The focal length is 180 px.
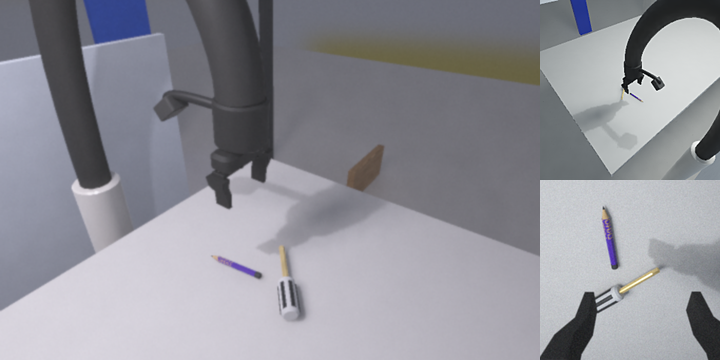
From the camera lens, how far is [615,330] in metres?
0.36

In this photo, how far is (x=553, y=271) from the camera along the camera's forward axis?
0.27m

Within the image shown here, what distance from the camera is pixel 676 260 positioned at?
0.836 ft

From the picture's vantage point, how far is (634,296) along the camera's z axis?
0.30m

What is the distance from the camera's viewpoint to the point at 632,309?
1.053ft

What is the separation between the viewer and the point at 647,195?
0.658ft

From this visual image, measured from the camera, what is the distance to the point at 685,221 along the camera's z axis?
0.718 feet

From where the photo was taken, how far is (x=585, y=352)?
41.2cm
